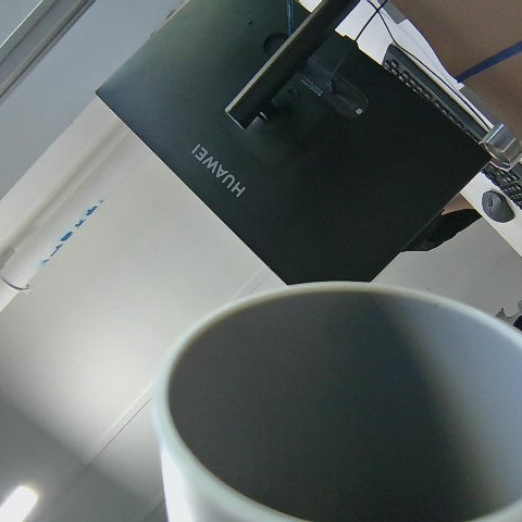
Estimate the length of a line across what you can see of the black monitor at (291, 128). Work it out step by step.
Real size ≈ 31.1 cm
Opposite edges: (211, 209), (365, 55)
Apparent size = √((365 − 211)² + (209 − 55)²) = 218 px
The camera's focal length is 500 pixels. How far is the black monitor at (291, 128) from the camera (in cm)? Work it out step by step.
Depth = focal length × real size / apparent size = 500 × 31.1 / 218 = 71.3 cm
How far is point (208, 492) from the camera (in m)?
0.08
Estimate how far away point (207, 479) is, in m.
0.09
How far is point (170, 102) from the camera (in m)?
0.77
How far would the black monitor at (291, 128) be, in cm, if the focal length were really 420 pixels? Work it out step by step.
Depth = focal length × real size / apparent size = 420 × 31.1 / 218 = 59.9 cm
